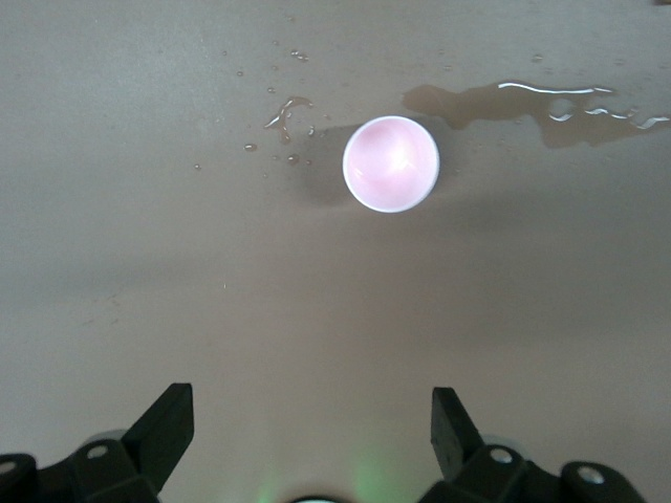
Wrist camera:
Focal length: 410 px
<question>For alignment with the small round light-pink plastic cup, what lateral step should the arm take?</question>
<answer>Right: 2.2 inches</answer>
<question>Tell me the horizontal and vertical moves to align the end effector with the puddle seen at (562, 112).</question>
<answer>Right: 9.0 inches and up: 7.2 inches</answer>
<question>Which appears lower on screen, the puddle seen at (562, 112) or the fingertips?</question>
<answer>The fingertips</answer>
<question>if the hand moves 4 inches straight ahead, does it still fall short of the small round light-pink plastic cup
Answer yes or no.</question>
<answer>Yes</answer>
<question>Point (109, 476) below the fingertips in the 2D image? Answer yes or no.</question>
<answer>Yes</answer>
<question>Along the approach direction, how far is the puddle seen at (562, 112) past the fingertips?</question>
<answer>9.8 inches</answer>
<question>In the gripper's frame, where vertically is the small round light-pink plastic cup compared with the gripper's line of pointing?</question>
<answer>Up: 5.1 inches</answer>
